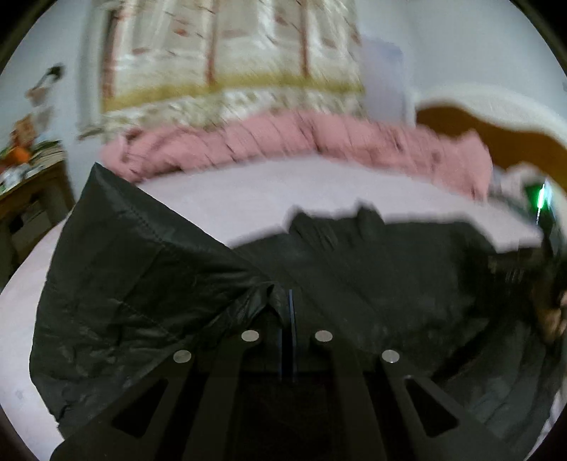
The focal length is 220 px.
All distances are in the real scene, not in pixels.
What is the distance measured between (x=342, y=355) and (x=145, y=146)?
92.5cm

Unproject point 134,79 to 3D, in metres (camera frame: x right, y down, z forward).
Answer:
(-0.742, -0.790, 0.682)

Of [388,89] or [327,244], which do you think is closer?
[327,244]

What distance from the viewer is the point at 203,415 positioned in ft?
0.126

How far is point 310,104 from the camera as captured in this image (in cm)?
105.3

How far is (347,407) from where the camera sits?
0.137ft

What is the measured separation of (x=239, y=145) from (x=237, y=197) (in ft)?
1.285

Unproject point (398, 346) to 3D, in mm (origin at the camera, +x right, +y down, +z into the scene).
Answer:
(108, 101, 161)

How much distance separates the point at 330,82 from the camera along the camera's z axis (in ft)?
3.309

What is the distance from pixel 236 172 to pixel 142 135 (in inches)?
18.81

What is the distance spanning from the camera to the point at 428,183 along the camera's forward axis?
64.4cm

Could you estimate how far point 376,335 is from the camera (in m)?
0.176

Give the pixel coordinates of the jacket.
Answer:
(141, 283)

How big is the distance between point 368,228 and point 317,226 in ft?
0.284

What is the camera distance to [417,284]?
0.232 metres

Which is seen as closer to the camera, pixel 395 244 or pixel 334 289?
pixel 334 289

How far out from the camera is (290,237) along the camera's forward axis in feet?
1.020

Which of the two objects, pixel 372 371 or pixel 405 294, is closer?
pixel 372 371
